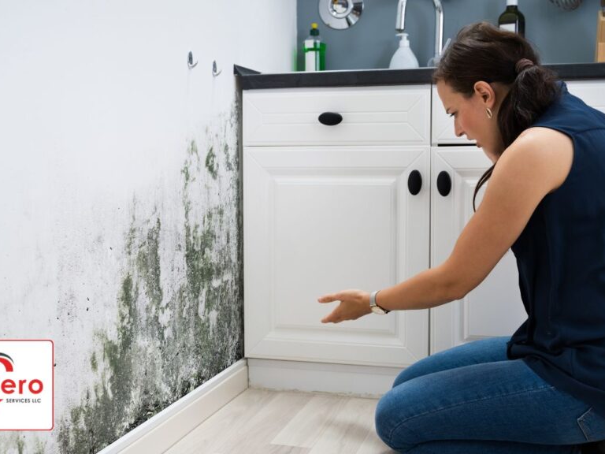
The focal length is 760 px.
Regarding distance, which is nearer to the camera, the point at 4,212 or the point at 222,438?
the point at 4,212

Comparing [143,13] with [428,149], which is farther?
[428,149]

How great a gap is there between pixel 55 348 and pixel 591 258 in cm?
95

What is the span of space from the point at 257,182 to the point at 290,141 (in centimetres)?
15

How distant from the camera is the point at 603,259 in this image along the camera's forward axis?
1.29m

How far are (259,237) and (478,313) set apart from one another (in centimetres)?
64

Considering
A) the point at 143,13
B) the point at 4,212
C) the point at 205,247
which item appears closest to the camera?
the point at 4,212

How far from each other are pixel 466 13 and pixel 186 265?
4.40 ft

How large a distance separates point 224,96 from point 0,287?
997 millimetres

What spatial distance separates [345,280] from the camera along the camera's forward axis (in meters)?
2.11

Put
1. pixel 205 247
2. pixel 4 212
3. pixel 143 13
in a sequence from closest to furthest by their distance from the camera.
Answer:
1. pixel 4 212
2. pixel 143 13
3. pixel 205 247

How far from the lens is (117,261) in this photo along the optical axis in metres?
1.55

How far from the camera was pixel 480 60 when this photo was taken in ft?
4.54

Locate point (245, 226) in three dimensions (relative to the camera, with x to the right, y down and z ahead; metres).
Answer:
(-0.16, 0.00, 2.18)

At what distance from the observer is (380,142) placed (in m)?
2.06

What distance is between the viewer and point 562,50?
2.46 m

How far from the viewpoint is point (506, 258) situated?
2.00 metres

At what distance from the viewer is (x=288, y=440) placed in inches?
69.9

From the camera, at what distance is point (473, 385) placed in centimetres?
143

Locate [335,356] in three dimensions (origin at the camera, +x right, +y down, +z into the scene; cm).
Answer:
(9, 36, 214)

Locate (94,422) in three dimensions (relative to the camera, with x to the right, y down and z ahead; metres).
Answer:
(-0.41, 0.38, 1.48)

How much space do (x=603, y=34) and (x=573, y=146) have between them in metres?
1.17
